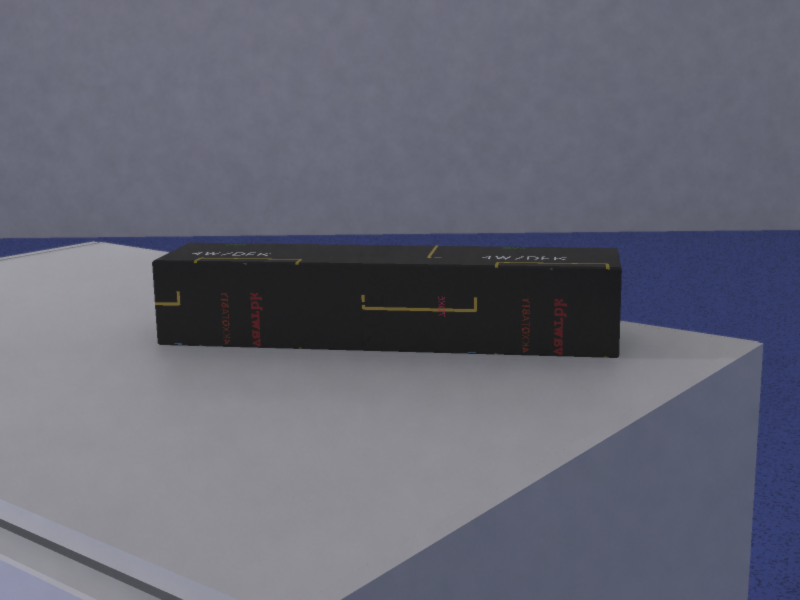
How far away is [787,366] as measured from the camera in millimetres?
2395

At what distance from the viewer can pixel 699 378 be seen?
0.424m

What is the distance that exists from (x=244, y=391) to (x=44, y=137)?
4.040m

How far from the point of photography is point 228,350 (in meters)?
0.478

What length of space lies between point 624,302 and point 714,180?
52.38 inches

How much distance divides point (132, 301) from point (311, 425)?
230mm

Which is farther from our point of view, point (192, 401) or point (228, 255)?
point (228, 255)

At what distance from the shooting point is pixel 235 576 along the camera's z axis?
271 mm

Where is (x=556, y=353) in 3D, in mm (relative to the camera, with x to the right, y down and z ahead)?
(67, 23, 459)

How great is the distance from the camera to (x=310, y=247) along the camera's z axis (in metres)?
0.504

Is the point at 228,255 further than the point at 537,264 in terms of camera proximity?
Yes

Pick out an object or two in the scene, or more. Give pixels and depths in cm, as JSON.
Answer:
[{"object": "box", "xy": [391, 298], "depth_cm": 46.5}]

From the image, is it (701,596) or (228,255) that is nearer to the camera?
(701,596)

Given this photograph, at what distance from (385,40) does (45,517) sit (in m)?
3.887

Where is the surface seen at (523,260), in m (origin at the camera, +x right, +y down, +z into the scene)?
(0.053, -0.017, 0.465)

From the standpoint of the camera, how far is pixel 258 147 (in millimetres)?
4159

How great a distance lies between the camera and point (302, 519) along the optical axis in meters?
0.303

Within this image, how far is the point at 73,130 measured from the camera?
4.169 meters
